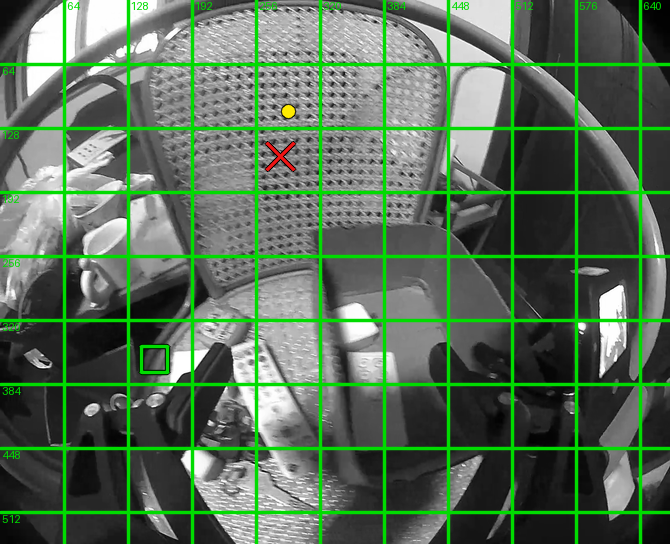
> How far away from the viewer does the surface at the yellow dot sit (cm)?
Measured from the camera, the surface at the yellow dot is 25.3cm away.
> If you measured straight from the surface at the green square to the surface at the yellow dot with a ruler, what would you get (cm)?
The Euclidean distance from the surface at the green square to the surface at the yellow dot measures 34.8cm.
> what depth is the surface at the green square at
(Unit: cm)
The depth at the surface at the green square is 26.3cm.
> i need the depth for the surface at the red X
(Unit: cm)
The surface at the red X sits 28.2cm from the camera.
